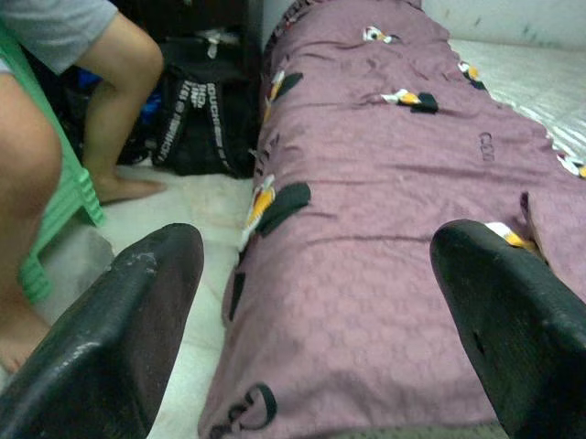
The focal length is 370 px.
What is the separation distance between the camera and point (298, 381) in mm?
318

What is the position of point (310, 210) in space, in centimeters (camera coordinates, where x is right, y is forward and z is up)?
(2.3, 49.5, 1.1)

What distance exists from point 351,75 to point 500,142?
385 mm

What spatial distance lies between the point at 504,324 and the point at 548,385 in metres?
0.013

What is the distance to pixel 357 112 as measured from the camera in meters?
0.742

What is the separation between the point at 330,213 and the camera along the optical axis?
482mm

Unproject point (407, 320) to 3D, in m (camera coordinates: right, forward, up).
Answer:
(0.106, 0.345, -0.094)

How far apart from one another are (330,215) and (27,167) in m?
0.410

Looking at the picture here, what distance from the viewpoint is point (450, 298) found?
0.094 metres

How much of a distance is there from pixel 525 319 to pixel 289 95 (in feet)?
2.684

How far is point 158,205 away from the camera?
1.106 m

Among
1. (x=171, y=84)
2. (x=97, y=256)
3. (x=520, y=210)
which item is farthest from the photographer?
(x=171, y=84)

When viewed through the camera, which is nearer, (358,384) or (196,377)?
(358,384)

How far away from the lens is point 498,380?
0.072 meters

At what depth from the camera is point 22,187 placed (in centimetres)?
50.8

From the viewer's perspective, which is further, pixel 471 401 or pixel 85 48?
pixel 85 48

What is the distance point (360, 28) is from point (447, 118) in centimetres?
56.7

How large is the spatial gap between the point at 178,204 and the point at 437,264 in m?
1.088

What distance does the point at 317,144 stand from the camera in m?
0.621

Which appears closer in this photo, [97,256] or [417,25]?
[97,256]

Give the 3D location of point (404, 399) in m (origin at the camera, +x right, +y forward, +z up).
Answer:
(0.090, 0.302, -0.146)

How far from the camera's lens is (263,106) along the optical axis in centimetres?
115.1

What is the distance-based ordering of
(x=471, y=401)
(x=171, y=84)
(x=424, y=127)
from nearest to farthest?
(x=471, y=401) → (x=424, y=127) → (x=171, y=84)
